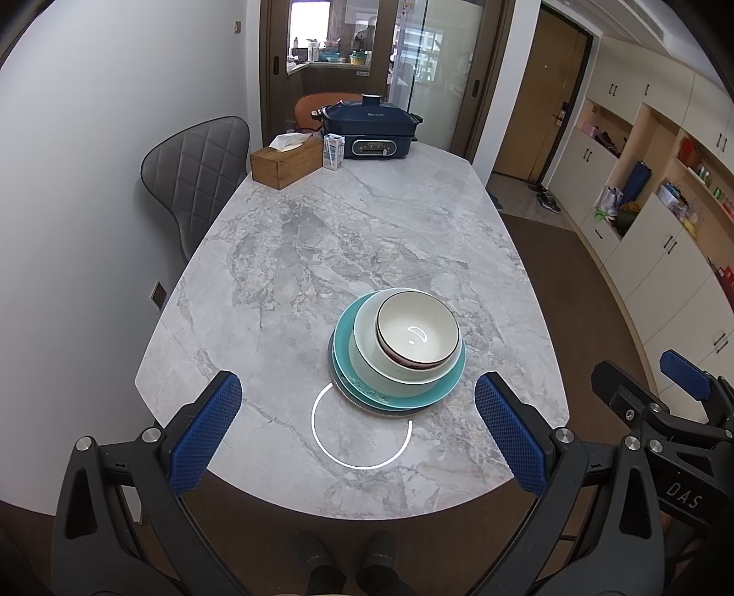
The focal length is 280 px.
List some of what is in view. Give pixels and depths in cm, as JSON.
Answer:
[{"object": "marble table", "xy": [349, 238], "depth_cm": 63.2}, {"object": "wooden tissue box", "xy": [286, 162], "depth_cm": 70.4}, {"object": "larger pale bowl", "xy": [367, 353], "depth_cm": 36.7}, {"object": "small carton", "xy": [334, 152], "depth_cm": 79.3}, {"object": "dark blue electric cooker", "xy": [369, 133], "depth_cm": 82.7}, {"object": "teal plate", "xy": [349, 367], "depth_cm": 39.6}]

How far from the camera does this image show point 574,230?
97.37 inches

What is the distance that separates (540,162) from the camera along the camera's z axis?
9.322 feet

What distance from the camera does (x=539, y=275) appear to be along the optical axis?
185.0 centimetres

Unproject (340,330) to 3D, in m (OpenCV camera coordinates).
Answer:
(-0.028, 0.055, 0.425)

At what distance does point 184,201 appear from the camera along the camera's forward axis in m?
0.841

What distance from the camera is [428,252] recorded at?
63.0 centimetres

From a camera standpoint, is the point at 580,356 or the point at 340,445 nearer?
the point at 340,445

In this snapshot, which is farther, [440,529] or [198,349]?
[440,529]

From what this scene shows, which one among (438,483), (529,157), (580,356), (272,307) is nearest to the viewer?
(438,483)

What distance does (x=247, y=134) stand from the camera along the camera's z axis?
946mm

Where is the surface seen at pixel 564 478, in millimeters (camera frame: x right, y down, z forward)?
(55, 50, 49)

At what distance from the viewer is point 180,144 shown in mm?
753

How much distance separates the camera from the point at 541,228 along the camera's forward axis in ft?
7.615

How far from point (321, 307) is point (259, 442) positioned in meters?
0.258

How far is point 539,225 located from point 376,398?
2.759m

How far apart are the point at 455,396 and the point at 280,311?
0.331 meters

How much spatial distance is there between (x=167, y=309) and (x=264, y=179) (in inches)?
18.37
